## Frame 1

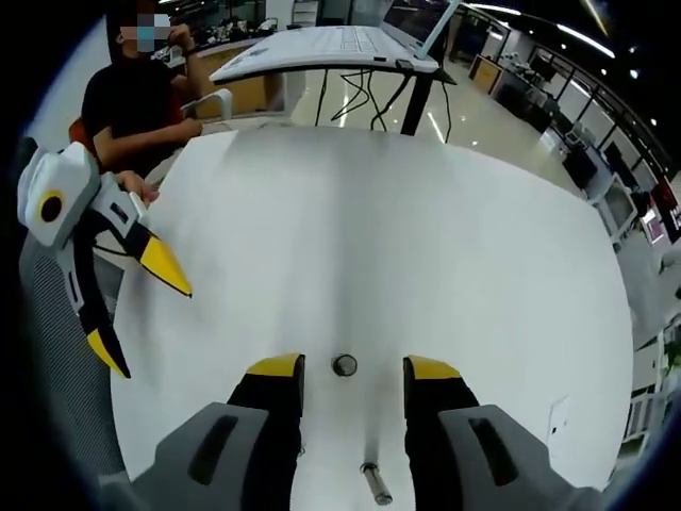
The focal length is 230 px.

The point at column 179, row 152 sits 48 centimetres from the camera.
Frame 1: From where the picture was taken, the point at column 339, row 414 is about 16 centimetres away.
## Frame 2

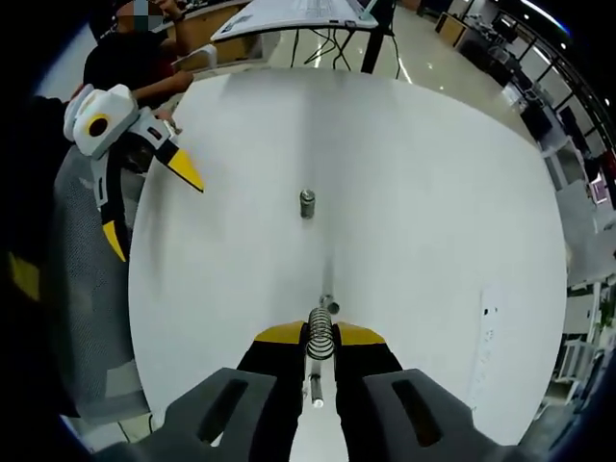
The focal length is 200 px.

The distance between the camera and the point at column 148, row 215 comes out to 24 centimetres.
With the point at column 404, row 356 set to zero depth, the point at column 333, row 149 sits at 6 centimetres.
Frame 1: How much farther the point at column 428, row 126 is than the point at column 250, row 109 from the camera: 30 centimetres.
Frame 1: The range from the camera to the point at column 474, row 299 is 22 centimetres.
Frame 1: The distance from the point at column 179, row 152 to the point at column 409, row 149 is 65 centimetres.
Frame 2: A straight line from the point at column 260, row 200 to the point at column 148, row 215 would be 19 centimetres long.
